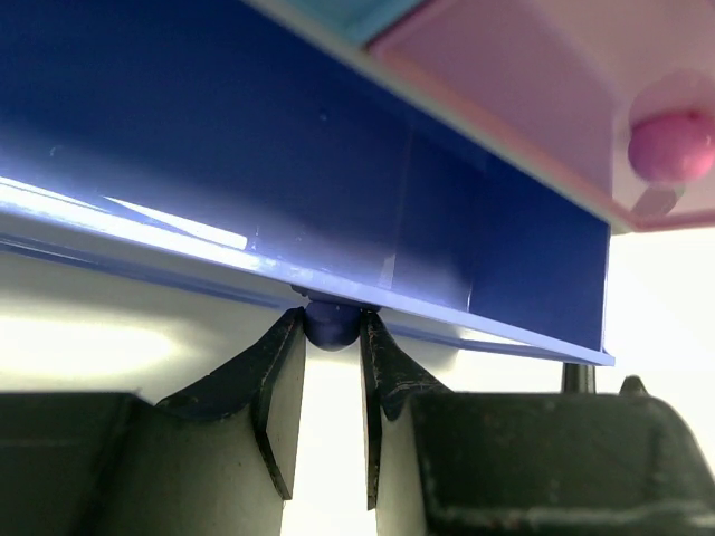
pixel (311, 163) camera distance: 186 millimeters
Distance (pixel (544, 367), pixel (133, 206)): 262 millimeters
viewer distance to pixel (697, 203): 152 millimeters
